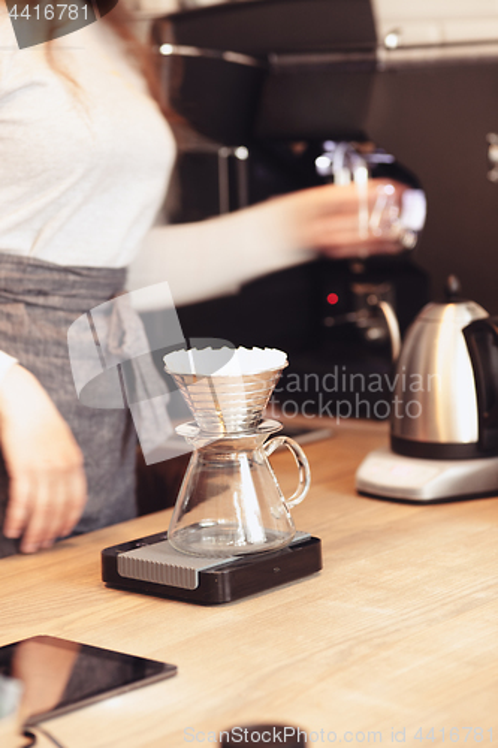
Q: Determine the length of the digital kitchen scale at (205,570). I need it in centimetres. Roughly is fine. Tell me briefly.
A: Along its longest axis, the digital kitchen scale at (205,570) measures 19 centimeters.
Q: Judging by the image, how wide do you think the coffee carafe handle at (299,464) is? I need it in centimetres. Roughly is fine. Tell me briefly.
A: The real width of the coffee carafe handle at (299,464) is roughly 3 centimeters.
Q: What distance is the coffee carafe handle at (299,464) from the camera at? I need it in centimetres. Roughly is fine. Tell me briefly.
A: The range from the camera to the coffee carafe handle at (299,464) is 120 centimeters.
